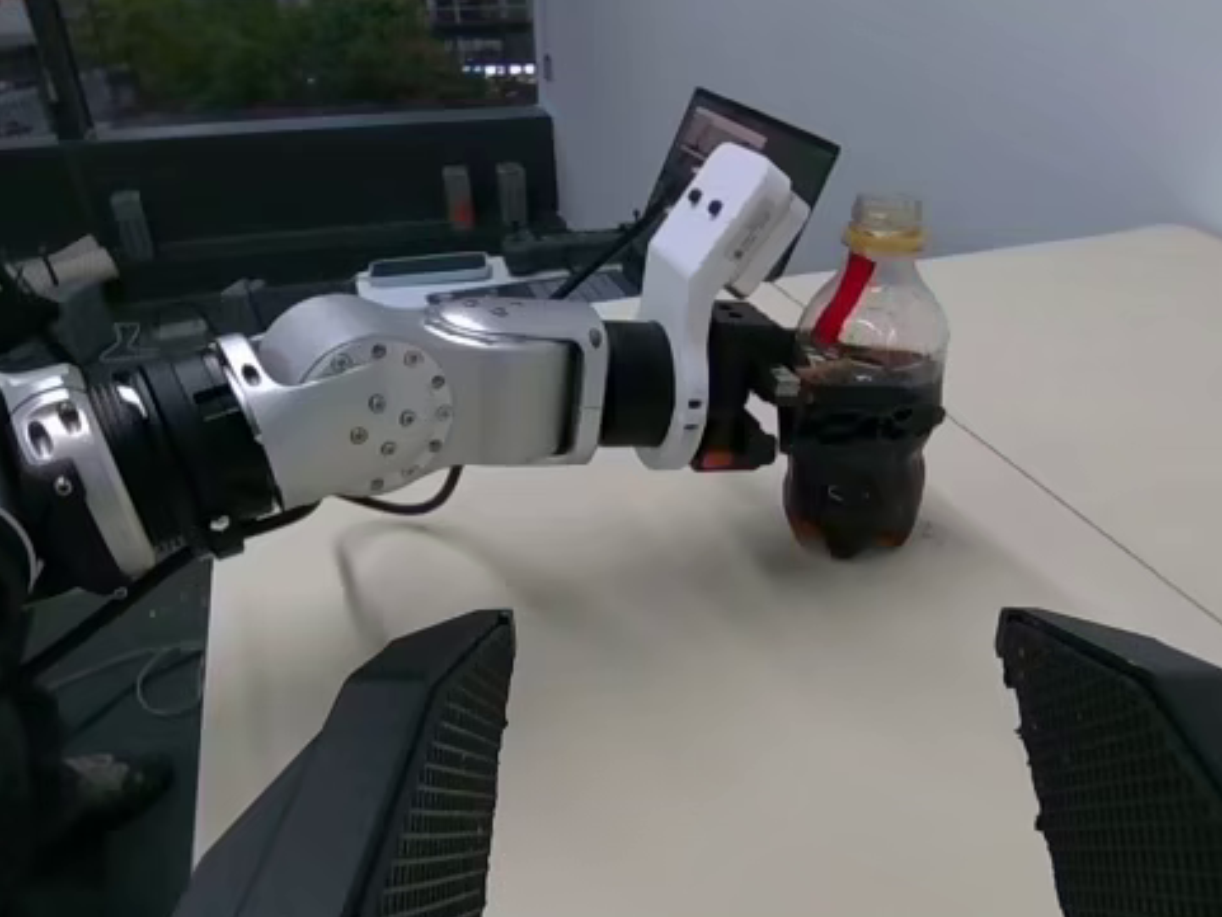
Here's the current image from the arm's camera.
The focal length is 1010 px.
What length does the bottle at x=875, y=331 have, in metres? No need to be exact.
0.14
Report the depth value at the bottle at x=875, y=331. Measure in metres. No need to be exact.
0.38
